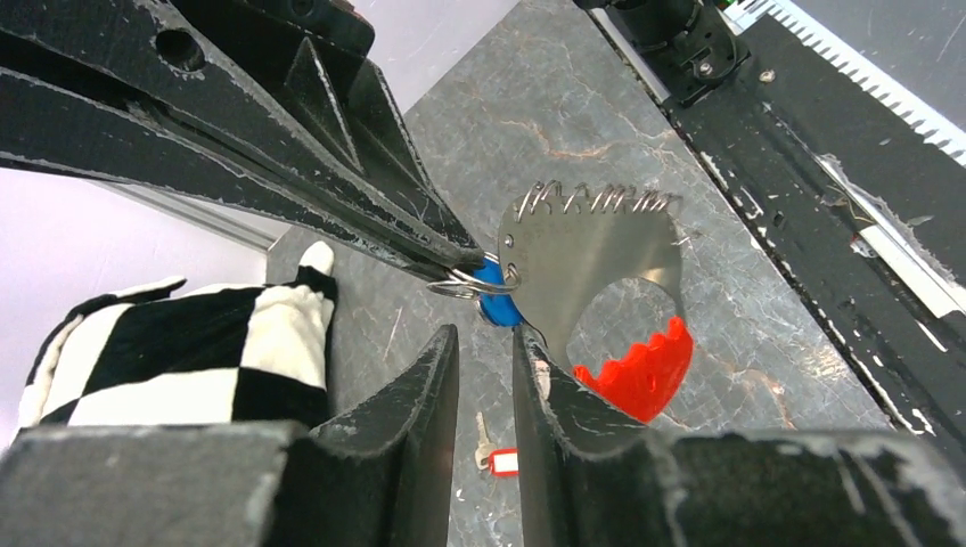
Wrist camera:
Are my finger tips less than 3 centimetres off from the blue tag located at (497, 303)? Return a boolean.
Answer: True
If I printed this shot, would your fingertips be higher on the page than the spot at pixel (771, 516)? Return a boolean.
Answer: True
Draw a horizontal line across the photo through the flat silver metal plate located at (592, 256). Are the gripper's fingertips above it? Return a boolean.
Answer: False
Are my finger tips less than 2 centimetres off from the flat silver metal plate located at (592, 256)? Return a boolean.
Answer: False
